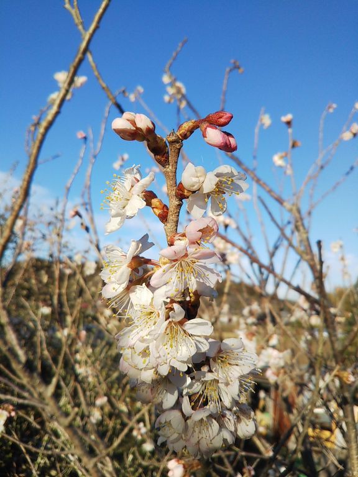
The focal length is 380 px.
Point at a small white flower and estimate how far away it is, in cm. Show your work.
Location: (186, 270)
Edges: (150, 279), (220, 260)
Size in the image = √((220 - 150)² + (279 - 260)²) = 73 px
Actual size ≈ 2.2 cm
Distance = focal length × actual size / size in the image = 380 × 2.2 / 73 = 11.5 cm
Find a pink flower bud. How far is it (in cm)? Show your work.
Location: (219, 138)
Edges: (200, 127), (236, 148)
Size in the image = √((236 - 200)² + (148 - 127)²) = 42 px
Actual size ≈ 1.3 cm
Distance = focal length × actual size / size in the image = 380 × 1.3 / 42 = 11.8 cm
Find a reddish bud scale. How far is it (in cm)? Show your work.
Location: (158, 148)
Edges: (151, 134), (166, 164)
Size in the image = √((166 - 151)² + (164 - 134)²) = 34 px
Actual size ≈ 1.1 cm
Distance = focal length × actual size / size in the image = 380 × 1.1 / 34 = 12.3 cm
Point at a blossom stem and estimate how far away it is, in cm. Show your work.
Location: (172, 185)
Edges: (168, 242), (173, 131)
Size in the image = √((173 - 168)² + (242 - 131)²) = 111 px
Actual size ≈ 3.7 cm
Distance = focal length × actual size / size in the image = 380 × 3.7 / 111 = 12.7 cm
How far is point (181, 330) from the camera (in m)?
0.119
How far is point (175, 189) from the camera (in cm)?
12.6
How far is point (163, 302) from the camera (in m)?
0.116
